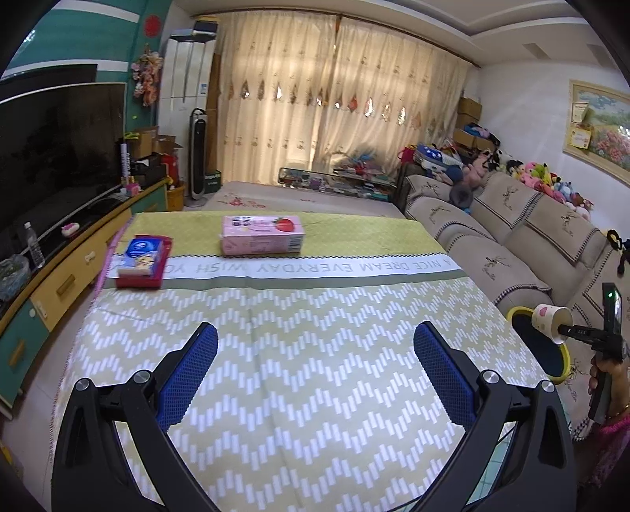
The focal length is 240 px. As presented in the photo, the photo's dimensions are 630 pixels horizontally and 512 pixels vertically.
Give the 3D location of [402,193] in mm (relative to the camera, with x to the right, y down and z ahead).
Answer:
(930, -687, 2310)

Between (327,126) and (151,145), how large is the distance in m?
1.906

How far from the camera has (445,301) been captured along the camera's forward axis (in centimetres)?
33.4

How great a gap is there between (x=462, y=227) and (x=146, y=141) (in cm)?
250.1

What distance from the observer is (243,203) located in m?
1.927

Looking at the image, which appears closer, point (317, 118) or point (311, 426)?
point (311, 426)

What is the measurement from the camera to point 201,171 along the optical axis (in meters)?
2.120

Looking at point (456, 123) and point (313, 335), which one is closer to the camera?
point (313, 335)

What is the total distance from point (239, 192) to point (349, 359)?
2151 millimetres

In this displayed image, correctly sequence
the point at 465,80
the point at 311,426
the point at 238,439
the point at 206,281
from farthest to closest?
the point at 465,80
the point at 206,281
the point at 311,426
the point at 238,439

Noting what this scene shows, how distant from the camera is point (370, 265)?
1.252 ft

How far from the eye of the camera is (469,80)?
1.937m

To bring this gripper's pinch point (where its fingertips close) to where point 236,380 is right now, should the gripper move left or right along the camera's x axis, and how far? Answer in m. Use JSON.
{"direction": "left", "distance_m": 0.068}

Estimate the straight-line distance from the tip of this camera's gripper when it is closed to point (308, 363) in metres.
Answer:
0.111

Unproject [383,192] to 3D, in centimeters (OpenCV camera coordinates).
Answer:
(78.4, -75.0, 251.2)

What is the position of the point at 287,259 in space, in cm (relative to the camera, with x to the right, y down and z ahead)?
(-3.8, -0.1, 36.1)

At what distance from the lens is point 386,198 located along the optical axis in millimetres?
2495

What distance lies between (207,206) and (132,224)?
5.255 ft

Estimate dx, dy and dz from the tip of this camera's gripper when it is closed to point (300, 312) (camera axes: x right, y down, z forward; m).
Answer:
(-0.014, 0.026, 0.145)

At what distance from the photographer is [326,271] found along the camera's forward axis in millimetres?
350

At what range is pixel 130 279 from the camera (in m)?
0.242

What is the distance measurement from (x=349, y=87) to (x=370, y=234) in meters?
2.596

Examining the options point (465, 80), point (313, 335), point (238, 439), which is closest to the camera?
point (238, 439)

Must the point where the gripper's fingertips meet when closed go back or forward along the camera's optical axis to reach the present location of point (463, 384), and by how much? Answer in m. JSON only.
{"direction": "back", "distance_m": 0.068}

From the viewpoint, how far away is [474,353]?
0.248 metres

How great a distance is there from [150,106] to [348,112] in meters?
2.169

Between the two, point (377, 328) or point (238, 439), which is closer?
point (238, 439)
